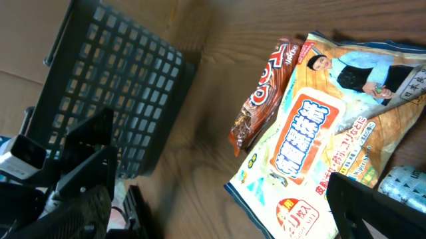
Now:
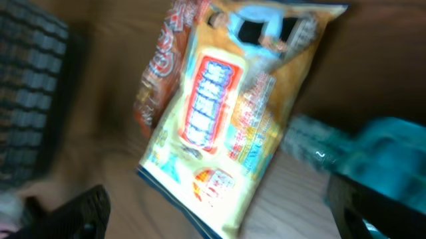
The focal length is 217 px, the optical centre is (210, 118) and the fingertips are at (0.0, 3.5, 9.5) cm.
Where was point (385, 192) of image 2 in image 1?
out of view
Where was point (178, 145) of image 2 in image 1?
[266, 169]
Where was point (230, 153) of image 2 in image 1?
[317, 186]
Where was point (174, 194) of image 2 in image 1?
[256, 214]
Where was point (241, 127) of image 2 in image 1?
[331, 164]
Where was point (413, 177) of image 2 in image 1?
out of view
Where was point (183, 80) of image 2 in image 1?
[276, 112]
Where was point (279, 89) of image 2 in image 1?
[379, 134]
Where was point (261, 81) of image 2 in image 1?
[359, 124]
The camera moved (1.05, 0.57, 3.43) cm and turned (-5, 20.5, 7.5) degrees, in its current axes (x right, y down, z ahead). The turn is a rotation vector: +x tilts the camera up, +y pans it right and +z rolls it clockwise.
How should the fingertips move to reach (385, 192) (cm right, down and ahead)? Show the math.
Same point in image 1: out of view, so can't triangulate
Estimated depth ≈ 11.7 cm
Right of the camera = (x - centre x) · depth / focal length = (385 - 210) · 11.7 / 217 = 9.4 cm
Down from the camera = (y - centre y) · depth / focal length = (192 - 118) · 11.7 / 217 = 4.0 cm
From the fingertips = (right, down, depth) - fingertips = (9.4, 4.0, 11.7) - (0.0, 3.5, 9.5) = (9.4, 0.5, 2.2) cm
If I closed now, would that point be between the fingertips? no
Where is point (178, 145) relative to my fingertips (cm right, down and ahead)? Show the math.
Same point in image 1: (266, 169)
Lens distortion: small
Corrected for the turn = (266, 169) rotated by (5, -20.5, -7.5) degrees = (192, 146)
Shift in x = 192 - 178 = 14 px
Pixels from centre = 192 - 210 = -18 px
Depth = (focal length · move right - pixels from centre · move ahead) / shift = (217 · 1.05 - (-18) · 3.43) / 14 = (227.85 - (-61.74)) / 14 = 289.59 / 14 = 20.7 cm
Right of the camera = (x - centre x) · depth / focal length = (178 - 210) · 20.7 / 217 = -3.1 cm
Down from the camera = (y - centre y) · depth / focal length = (145 - 118) · 20.7 / 217 = 2.6 cm
From the fingertips = (right, down, depth) - fingertips = (-3.1, 2.6, 20.7) - (0.0, 3.5, 9.5) = (-3.1, -0.9, 11.2) cm
If I closed now, would that point be between the fingertips? no
